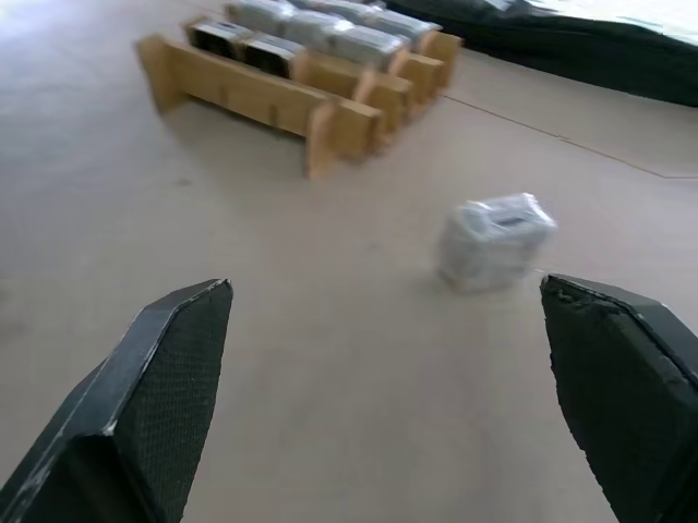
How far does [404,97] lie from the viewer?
28.7 cm

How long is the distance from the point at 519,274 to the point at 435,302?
4.5cm

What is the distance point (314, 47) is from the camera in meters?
0.312

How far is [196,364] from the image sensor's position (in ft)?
0.261

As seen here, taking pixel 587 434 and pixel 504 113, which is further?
pixel 504 113

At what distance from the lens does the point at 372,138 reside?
0.280m

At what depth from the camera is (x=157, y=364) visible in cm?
6.5

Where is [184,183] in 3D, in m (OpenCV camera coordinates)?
(-0.097, -0.047, 0.262)

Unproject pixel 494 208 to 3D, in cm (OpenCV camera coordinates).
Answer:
(7.1, -2.4, 20.1)

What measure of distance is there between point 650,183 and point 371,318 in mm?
217

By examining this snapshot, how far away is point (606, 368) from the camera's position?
0.241ft

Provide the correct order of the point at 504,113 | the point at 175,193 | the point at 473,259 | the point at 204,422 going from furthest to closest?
the point at 504,113
the point at 175,193
the point at 473,259
the point at 204,422

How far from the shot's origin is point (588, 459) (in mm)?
78

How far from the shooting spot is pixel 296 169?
0.900 feet

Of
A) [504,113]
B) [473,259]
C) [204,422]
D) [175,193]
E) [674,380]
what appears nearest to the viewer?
[674,380]

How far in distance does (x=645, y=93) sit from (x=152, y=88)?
399 millimetres

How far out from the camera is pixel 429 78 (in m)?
0.313

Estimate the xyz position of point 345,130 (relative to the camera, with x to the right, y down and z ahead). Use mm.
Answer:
(1, -81, 268)

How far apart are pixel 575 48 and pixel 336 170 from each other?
26.1 centimetres

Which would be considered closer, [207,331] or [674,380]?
[674,380]

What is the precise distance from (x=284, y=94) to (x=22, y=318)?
0.189 m

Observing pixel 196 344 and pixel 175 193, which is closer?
pixel 196 344

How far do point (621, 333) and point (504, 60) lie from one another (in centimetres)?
40.2
